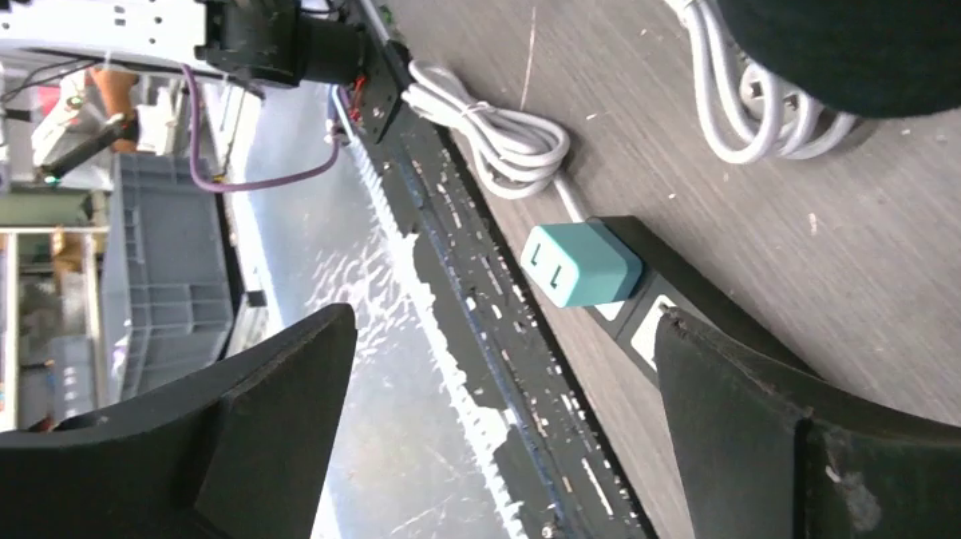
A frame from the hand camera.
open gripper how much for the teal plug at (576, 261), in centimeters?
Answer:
The teal plug at (576, 261) is approximately 5.8 cm in width.
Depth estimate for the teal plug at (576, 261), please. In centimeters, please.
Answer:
The z-distance from the camera to the teal plug at (576, 261) is 26.6 cm.
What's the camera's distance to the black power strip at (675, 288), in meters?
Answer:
The black power strip at (675, 288) is at a depth of 0.277 m.
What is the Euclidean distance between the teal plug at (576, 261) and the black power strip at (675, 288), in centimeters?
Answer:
A straight line from the teal plug at (576, 261) to the black power strip at (675, 288) would be 5.2 cm long.
